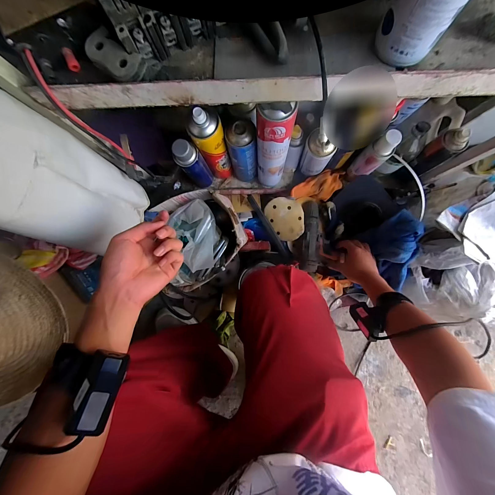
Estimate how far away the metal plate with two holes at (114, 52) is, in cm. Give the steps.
Edge pixels: (88, 37), (135, 75)
Physical size ≈ 6.5 cm
Apparent size = sqrt((135 - 88)^2 + (75 - 37)^2) = 60 px
Focal length ≈ 240 px
Depth = focal length * physical size / apparent size = 240 * 6.5 / 60 = 26.0 cm
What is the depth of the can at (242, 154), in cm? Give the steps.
Edge pixels: (239, 119), (244, 182)
Physical size ≈ 14.3 cm
Apparent size = sqrt((244 - 239)^2 + (182 - 119)^2) = 63 px
Depth = focal length * physical size / apparent size = 240 * 14.3 / 63 = 54.5 cm
